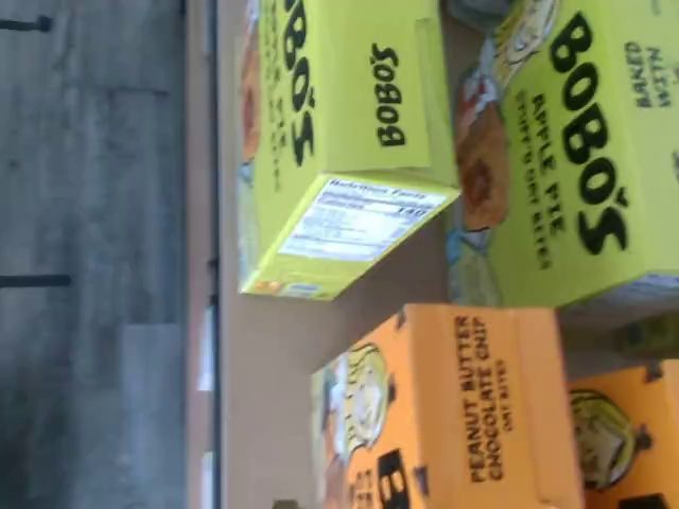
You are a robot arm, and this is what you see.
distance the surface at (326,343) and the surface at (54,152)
roughly 35.2 inches
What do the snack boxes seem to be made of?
Thin cardboard
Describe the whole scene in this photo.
Several brightly colored boxes of packaged snacks sit on a brown surface, some yellow-green and some orange. To the left, past the edge of the surface, there is a gray, wood-look floor with dark lines. The view is tilted and a bit blurry.
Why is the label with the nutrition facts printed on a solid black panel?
The nutrition facts are actually printed on a white panel, not a black one.
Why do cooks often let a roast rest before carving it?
Resting helps the meat hold on to its juices when it is sliced.
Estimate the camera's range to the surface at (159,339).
roughly 39.4 inches
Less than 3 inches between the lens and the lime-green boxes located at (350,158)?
no
